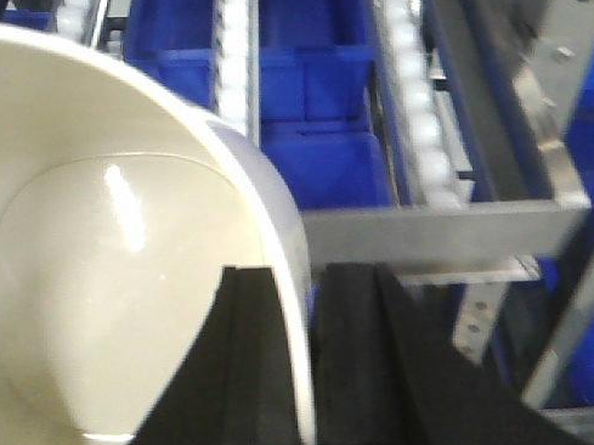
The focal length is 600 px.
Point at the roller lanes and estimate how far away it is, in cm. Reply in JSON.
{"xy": [233, 5], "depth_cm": 54.5}
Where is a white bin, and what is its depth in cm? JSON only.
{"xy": [74, 275], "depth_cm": 17.5}
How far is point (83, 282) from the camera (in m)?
0.17
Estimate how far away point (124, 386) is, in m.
0.17
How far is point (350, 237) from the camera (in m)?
0.41
